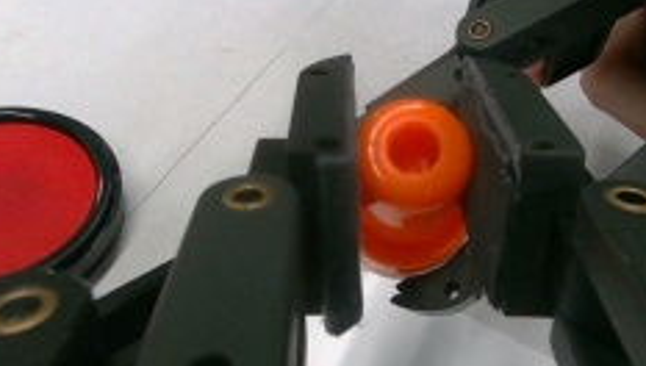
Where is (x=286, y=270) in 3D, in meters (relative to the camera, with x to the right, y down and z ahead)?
(-0.004, 0.009, 0.063)

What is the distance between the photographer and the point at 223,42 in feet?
0.808

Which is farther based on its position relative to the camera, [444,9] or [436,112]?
[444,9]

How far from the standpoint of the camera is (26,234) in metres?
0.172

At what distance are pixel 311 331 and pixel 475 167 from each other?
0.097m

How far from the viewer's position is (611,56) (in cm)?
16.0

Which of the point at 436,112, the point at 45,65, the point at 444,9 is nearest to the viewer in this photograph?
the point at 436,112

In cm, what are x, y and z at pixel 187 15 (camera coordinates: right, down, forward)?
(-5.6, -7.0, 25.3)

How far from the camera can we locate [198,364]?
0.053m

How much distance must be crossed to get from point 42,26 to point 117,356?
0.206m

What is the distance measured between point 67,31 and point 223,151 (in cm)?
8.4

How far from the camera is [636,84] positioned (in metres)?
0.159

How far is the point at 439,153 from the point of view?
0.323ft

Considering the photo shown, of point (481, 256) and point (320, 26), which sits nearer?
point (481, 256)

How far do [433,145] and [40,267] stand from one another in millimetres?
118

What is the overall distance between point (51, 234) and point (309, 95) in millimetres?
111

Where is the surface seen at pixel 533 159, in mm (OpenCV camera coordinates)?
(28, -3, 77)

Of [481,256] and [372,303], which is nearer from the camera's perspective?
[481,256]

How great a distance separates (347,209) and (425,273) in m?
0.029

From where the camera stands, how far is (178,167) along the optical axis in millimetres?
206

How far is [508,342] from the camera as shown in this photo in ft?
0.596

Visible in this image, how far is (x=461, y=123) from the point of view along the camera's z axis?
0.102 meters

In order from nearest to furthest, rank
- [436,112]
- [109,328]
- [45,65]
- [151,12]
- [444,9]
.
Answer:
[109,328] < [436,112] < [45,65] < [151,12] < [444,9]
